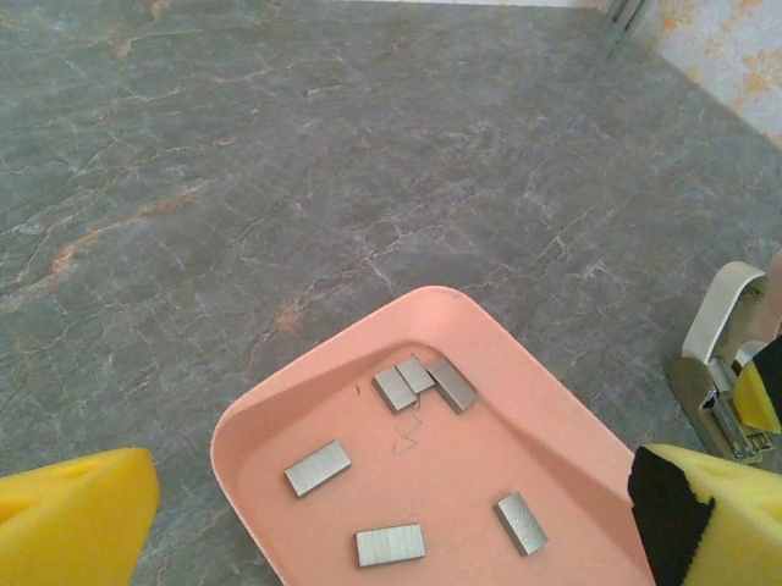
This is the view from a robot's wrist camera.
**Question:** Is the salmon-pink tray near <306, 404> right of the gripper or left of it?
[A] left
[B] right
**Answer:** [A] left

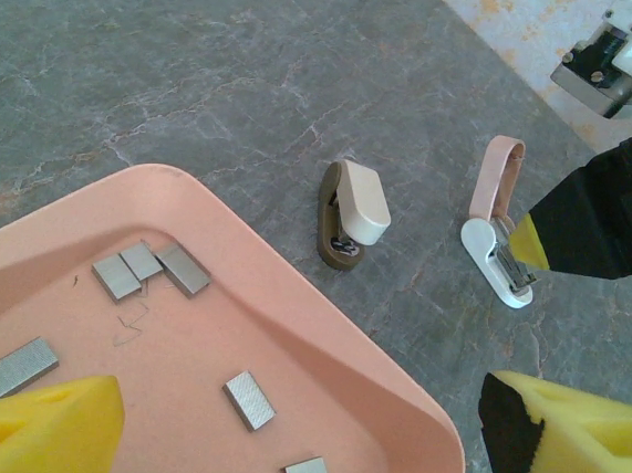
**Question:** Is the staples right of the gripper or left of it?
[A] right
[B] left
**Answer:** [B] left

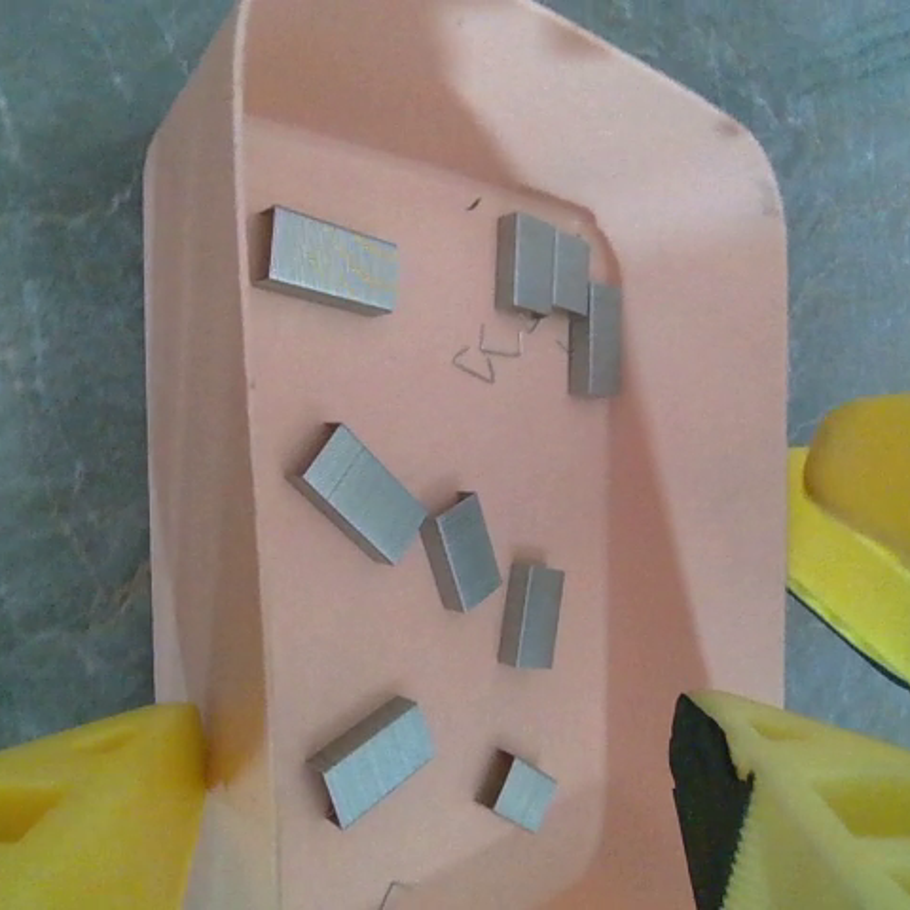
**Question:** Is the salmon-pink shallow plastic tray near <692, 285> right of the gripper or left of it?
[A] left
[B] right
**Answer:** [B] right

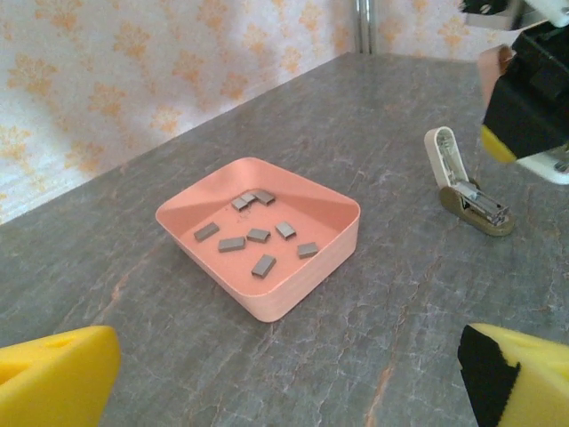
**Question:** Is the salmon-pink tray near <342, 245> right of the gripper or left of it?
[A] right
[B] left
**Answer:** [A] right

